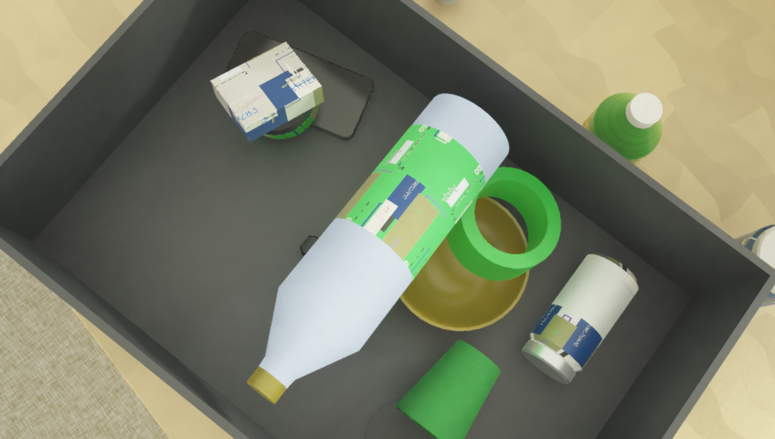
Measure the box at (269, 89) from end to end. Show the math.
Real size: about 9.0 cm
Endpoints: (228, 112), (307, 69)
Size in the image = sqrt((307 - 228)^2 + (112 - 69)^2) = 90 px
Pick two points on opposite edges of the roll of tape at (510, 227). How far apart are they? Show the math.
Real size: about 11.1 cm
Endpoints: (475, 274), (543, 185)
Size in the image = sqrt((543 - 475)^2 + (274 - 185)^2) = 112 px
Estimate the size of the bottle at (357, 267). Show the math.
Real size: about 31.4 cm
Endpoints: (261, 394), (479, 107)
Size in the image = sqrt((479 - 261)^2 + (394 - 107)^2) = 360 px
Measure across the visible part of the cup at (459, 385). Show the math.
Real size: about 9.1 cm
Endpoints: (423, 429), (484, 356)
Size in the image = sqrt((484 - 423)^2 + (429 - 356)^2) = 95 px
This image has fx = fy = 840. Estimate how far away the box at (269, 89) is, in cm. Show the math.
Distance = focal length * real size / size in the image = 840 * 9.0 / 90 = 84.0 cm
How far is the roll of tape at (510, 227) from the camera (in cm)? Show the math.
Distance = focal length * real size / size in the image = 840 * 11.1 / 112 = 83.2 cm
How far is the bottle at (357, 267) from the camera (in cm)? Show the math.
Distance = focal length * real size / size in the image = 840 * 31.4 / 360 = 73.3 cm
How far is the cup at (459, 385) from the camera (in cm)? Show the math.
Distance = focal length * real size / size in the image = 840 * 9.1 / 95 = 80.5 cm
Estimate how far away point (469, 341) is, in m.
0.880
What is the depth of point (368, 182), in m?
0.745
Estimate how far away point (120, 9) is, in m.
0.935
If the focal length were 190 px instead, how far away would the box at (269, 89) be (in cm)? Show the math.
Distance = focal length * real size / size in the image = 190 * 9.0 / 90 = 19.0 cm
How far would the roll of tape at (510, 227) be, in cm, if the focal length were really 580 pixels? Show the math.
Distance = focal length * real size / size in the image = 580 * 11.1 / 112 = 57.5 cm
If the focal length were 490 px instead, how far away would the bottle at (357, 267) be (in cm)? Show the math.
Distance = focal length * real size / size in the image = 490 * 31.4 / 360 = 42.7 cm
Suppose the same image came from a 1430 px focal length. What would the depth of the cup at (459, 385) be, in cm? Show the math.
Distance = focal length * real size / size in the image = 1430 * 9.1 / 95 = 137.0 cm
